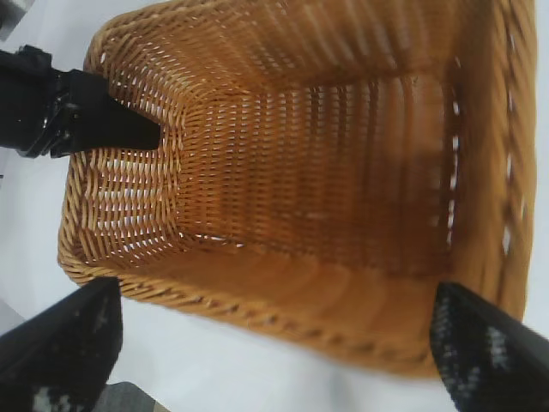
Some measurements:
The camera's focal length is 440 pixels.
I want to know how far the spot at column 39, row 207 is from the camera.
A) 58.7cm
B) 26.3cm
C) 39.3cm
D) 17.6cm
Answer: A
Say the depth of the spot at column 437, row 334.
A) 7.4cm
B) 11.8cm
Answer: B
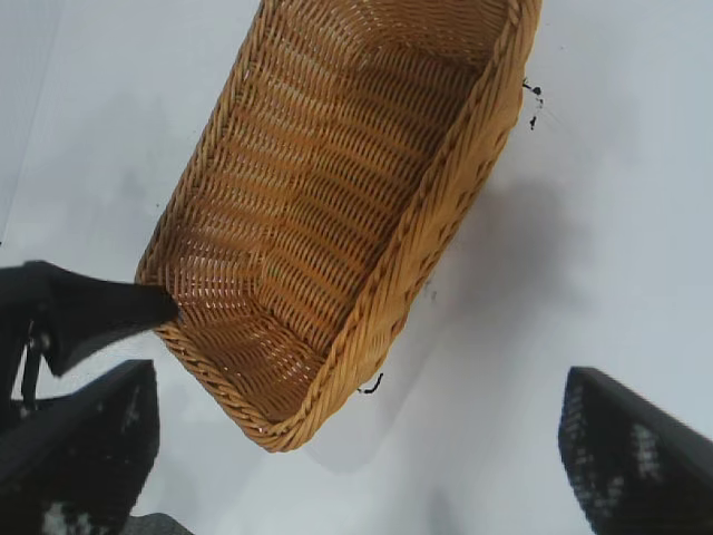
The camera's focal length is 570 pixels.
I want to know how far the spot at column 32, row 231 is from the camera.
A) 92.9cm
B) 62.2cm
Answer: B
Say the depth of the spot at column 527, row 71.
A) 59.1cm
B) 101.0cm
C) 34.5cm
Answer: C
